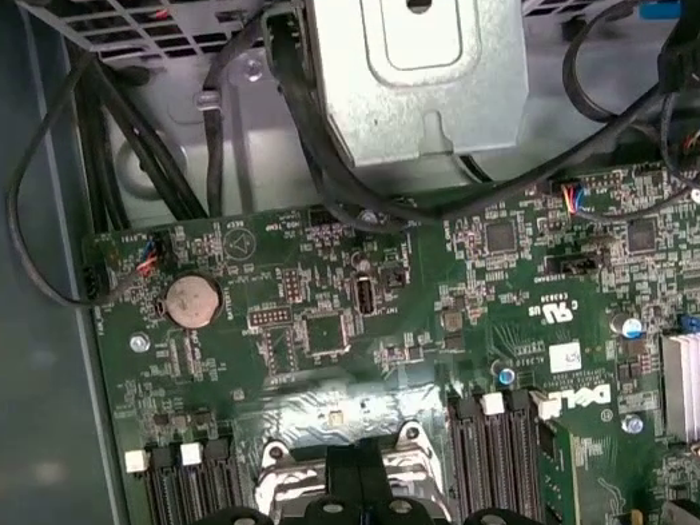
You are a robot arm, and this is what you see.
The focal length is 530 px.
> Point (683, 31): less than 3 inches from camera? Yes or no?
no
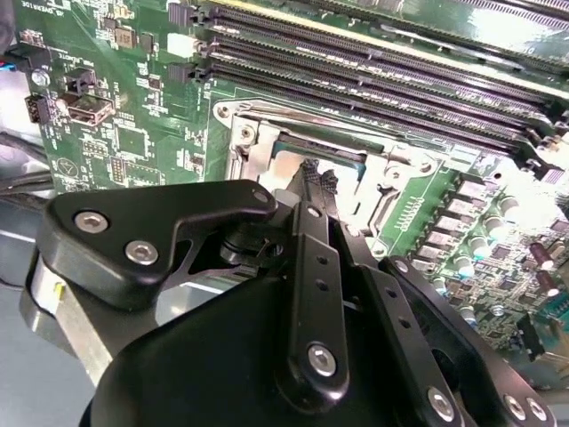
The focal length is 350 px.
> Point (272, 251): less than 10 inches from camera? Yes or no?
yes
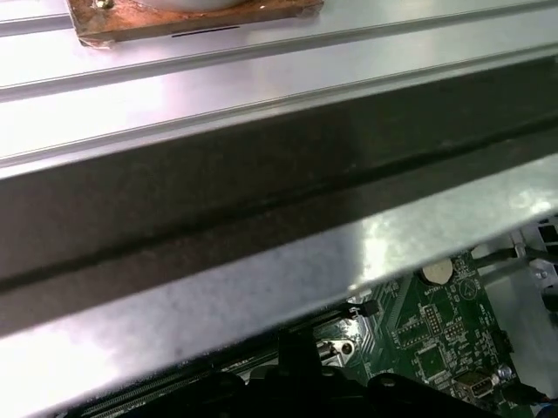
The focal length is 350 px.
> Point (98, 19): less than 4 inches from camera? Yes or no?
no
